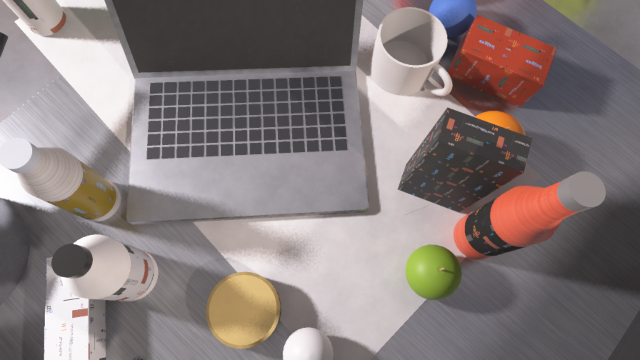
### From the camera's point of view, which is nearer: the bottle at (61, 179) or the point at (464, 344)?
the bottle at (61, 179)

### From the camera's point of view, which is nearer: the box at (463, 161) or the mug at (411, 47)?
the box

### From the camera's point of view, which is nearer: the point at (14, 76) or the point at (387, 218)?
the point at (387, 218)

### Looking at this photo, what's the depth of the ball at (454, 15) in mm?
about 605 mm

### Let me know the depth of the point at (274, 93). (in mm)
about 607 mm

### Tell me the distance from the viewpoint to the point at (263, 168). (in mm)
about 575 mm

